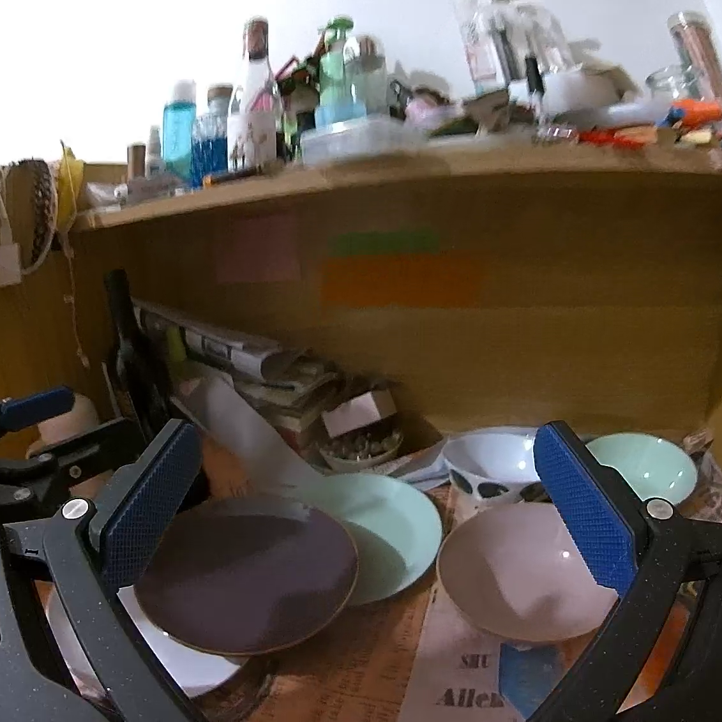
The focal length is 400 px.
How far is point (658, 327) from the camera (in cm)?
36.4
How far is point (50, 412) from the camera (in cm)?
18.3
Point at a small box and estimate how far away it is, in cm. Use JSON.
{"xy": [372, 406], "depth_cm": 44.2}
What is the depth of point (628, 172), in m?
0.18
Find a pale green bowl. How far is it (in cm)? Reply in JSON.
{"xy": [656, 466], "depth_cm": 32.9}
